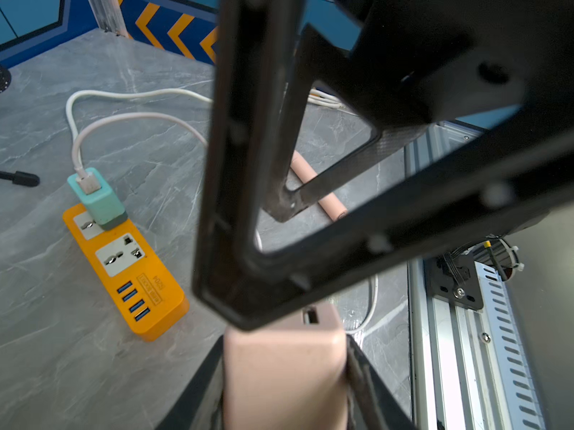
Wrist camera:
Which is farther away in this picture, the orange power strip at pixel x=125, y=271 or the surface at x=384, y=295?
the surface at x=384, y=295
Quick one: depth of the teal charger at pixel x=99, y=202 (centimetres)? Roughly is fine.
roughly 22 cm
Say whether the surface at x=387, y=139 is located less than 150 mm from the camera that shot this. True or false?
true
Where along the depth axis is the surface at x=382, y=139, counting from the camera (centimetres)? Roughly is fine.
roughly 11 cm
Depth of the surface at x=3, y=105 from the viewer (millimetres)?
roughly 361 mm
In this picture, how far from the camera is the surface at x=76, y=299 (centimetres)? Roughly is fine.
roughly 24 cm
